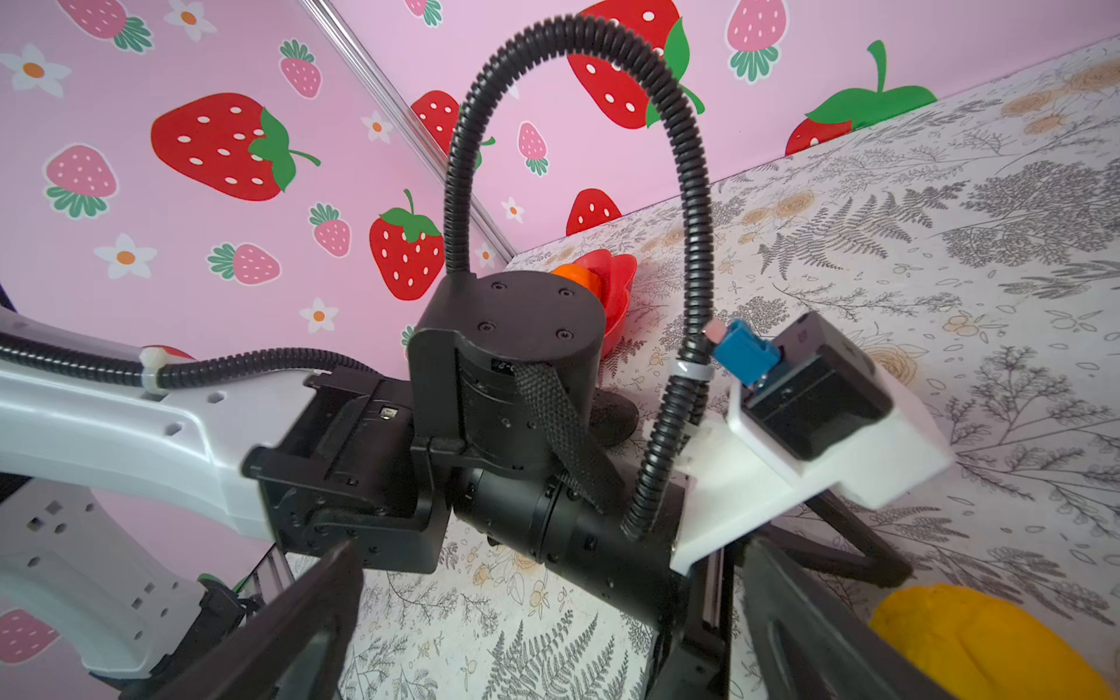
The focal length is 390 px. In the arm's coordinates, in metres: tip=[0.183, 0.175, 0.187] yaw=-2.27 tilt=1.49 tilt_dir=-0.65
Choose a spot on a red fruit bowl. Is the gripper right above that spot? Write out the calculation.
Red fruit bowl: at (616, 268)
Spot straight below the gripper: below the picture
Gap right in the picture ≈ 0.015 m
Gap up in the picture ≈ 0.407 m
Picture right, in the arm's axes = (cos(yaw), sin(yaw)) = (cos(-2.27), sin(-2.27)) = (-0.644, -0.765)
Picture up, in the arm's axes = (-sin(yaw), cos(yaw)) = (0.765, -0.644)
Move = gap right · picture right + gap up · picture up = 0.015 · (-0.644, -0.765) + 0.407 · (0.765, -0.644) = (0.302, -0.274) m
Target = tip + move = (0.183, 0.175) + (0.302, -0.274) = (0.485, -0.099) m
Distance to move = √(0.302² + (-0.274)²) = 0.408 m
Lined up (within 0.02 m)? 0.408 ≥ 0.02, so no
